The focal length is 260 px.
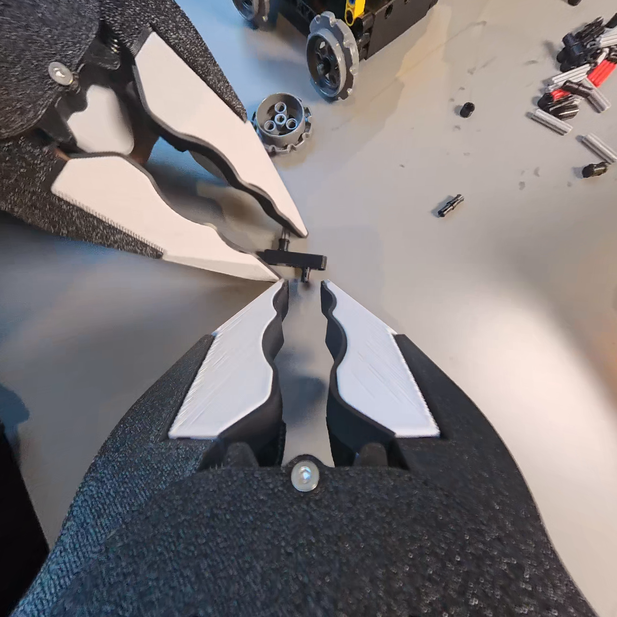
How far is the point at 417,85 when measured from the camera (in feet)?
0.561

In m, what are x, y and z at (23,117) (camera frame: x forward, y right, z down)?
(0.081, -0.089, -0.060)

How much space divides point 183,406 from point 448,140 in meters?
0.205

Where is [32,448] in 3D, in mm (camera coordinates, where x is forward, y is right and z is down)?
(163, -174, 88)

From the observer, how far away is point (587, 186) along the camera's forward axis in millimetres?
156

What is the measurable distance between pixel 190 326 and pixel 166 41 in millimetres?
132

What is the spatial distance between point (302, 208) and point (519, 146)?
141 mm

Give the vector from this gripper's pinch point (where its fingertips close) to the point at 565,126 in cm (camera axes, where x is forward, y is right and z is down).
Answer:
(0.4, 15.6, -9.6)

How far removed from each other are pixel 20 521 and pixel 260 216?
0.772 feet

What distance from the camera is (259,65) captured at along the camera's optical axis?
0.181m

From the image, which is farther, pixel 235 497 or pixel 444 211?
pixel 444 211

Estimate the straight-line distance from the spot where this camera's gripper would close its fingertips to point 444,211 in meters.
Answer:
0.094

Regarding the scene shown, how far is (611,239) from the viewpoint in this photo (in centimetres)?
15.2

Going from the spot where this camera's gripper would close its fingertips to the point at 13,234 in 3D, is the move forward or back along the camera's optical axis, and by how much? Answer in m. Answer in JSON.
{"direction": "forward", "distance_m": 0.028}

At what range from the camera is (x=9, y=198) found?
87 millimetres

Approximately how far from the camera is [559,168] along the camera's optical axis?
0.521 ft

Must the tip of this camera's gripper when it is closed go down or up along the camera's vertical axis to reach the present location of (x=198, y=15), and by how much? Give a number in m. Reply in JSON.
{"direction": "up", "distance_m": 0.199}

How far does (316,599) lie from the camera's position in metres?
0.038

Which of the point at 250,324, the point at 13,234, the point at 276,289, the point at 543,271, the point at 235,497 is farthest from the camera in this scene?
the point at 13,234

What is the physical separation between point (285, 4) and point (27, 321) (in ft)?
0.923

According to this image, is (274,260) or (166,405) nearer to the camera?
(166,405)

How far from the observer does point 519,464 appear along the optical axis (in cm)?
14.3

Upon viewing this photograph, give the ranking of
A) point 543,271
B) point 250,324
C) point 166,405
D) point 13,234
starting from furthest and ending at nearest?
point 13,234
point 543,271
point 250,324
point 166,405

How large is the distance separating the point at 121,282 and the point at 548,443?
273 millimetres

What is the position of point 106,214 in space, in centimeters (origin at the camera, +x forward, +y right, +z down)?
(10.1, -7.9, -3.7)

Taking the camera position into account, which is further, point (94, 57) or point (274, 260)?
point (274, 260)

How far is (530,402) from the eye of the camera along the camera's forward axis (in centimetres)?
14.6
